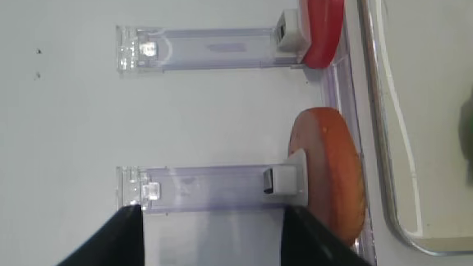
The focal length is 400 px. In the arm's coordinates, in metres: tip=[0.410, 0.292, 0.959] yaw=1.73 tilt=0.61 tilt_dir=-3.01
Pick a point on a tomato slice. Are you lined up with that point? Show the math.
Tomato slice: at (323, 6)
Where the gripper would land if lowered vertically: (207, 222)
Offset right in the image ~ 0.076 m
Offset up in the image ~ 0.136 m
Image right, in the arm's axes = (cos(yaw), sin(yaw)) = (cos(1.73), sin(1.73)) = (-0.159, 0.987)
Image up, in the arm's axes = (-sin(yaw), cos(yaw)) = (-0.987, -0.159)
Move = offset right * image right + offset up * image up = 0.076 * (-0.159, 0.987) + 0.136 * (-0.987, -0.159) = (-0.146, 0.053) m
Goal = tip + move = (0.410, 0.292) + (-0.146, 0.053) = (0.264, 0.345) m
Distance to move = sqrt((-0.146)**2 + 0.053**2) = 0.155 m
Lined up (within 0.02 m)? 0.155 >= 0.02, so no
